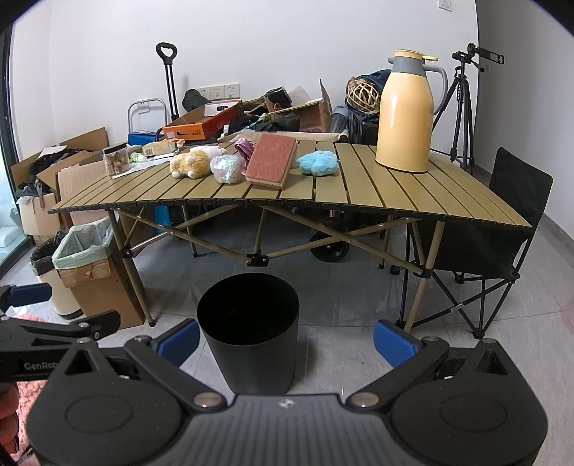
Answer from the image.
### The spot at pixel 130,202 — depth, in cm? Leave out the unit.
46.8

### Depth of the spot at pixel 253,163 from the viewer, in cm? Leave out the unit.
45.9

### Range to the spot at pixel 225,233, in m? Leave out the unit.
1.334

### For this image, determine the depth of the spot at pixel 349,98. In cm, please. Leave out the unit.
112.6

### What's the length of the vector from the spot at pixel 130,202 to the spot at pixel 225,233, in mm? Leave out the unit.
866

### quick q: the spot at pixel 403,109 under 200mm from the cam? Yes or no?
No

